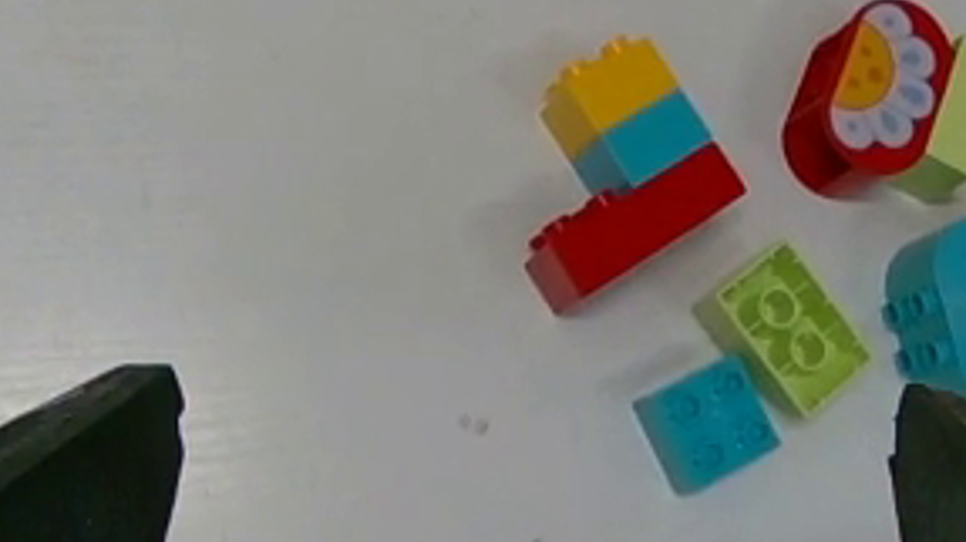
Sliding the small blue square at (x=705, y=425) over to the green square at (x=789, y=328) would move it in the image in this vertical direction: up.
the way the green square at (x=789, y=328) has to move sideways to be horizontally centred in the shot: left.
